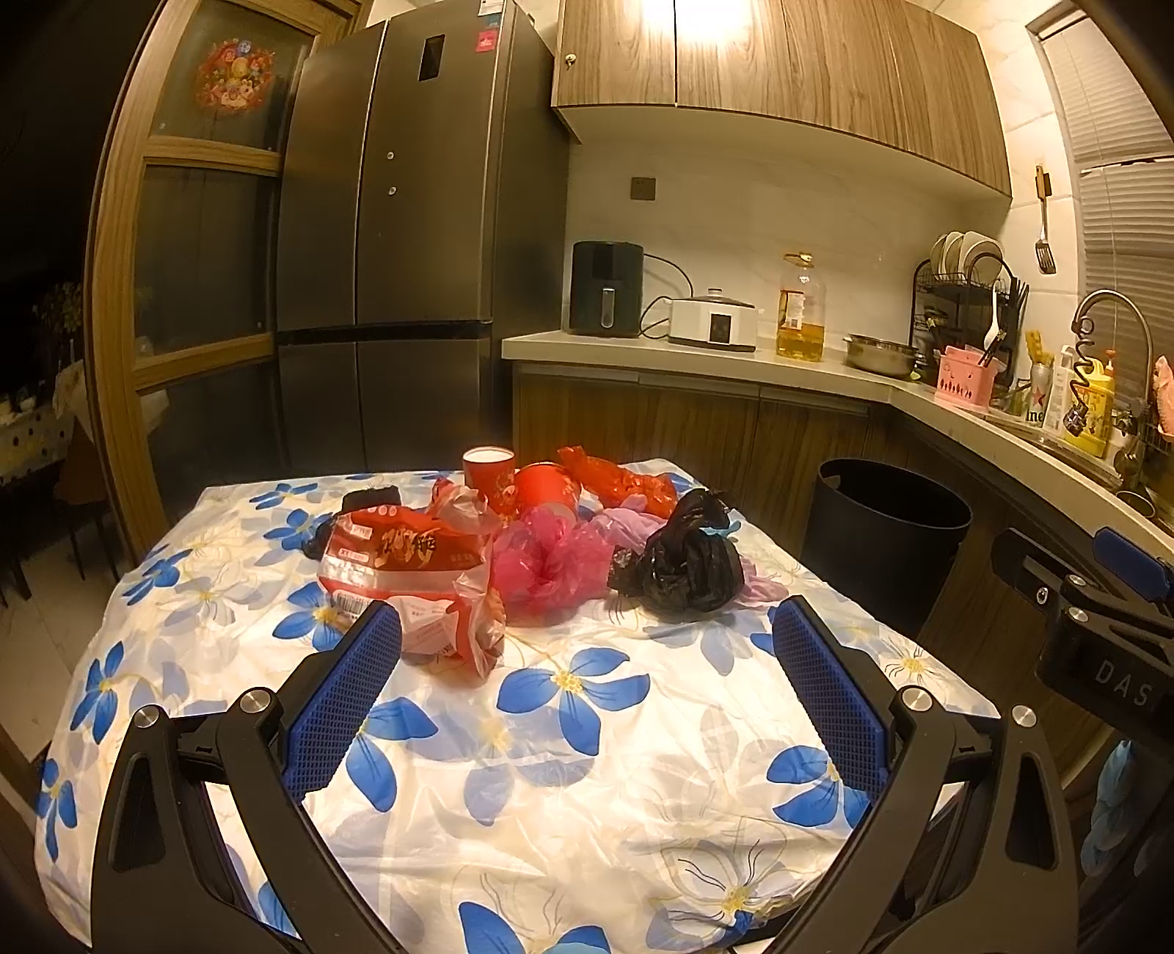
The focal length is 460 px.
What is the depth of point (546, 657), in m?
0.31
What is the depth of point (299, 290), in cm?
100.4
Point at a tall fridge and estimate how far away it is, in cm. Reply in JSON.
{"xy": [422, 223], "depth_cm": 87.8}
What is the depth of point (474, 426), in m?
1.04
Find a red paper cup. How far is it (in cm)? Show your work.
Pixel: (486, 465)
Opposite edges: (465, 480), (513, 480)
Size in the image = 513 − 465 = 48 px
Real size ≈ 4.8 cm
Depth = focal length × real size / size in the image = 460 × 4.8 / 48 = 46.0 cm
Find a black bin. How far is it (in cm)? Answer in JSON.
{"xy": [886, 531], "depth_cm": 39.9}
